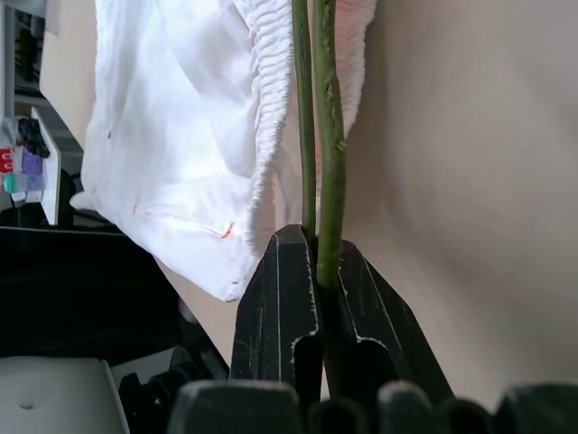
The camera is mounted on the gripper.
Operator: In this image, which is closer: point [473, 208] or the green stem at [330, 135]?
Robot: The green stem at [330, 135] is nearer.
Operator: In this image, which is closer: point [241, 89] or point [507, 102]?
Robot: Point [507, 102] is nearer.
Operator: In this image, which is closer: point [503, 311] or point [226, 172]?
Robot: Point [503, 311] is nearer.
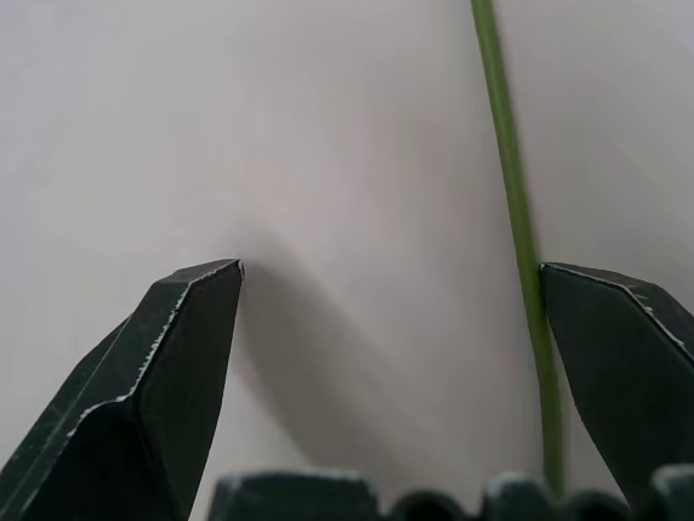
Operator: In this image, which is closer: point [576, 284] or point [272, 294]?
Robot: Point [576, 284] is nearer.
Operator: In this image, which is closer: point [232, 233] or point [575, 395]?
Robot: Point [575, 395] is nearer.
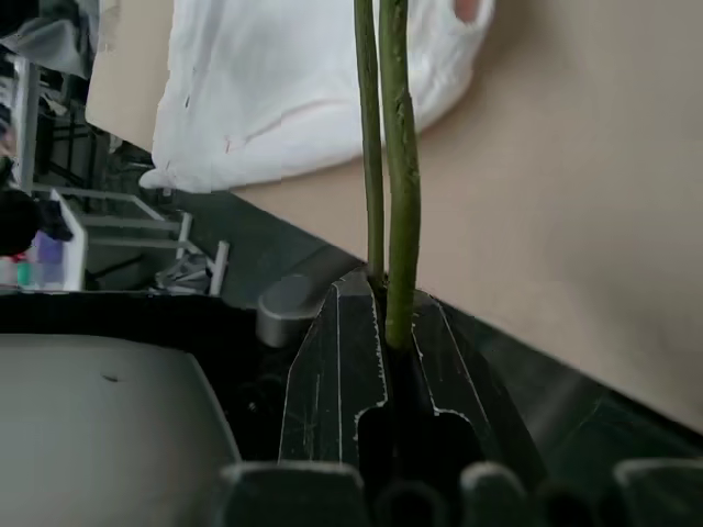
Operator: In this image, which is closer: point [635, 348] or point [666, 494]?
Robot: Point [666, 494] is nearer.
Operator: In this image, which is closer: point [300, 280] or point [68, 404]?
Robot: Point [68, 404] is nearer.
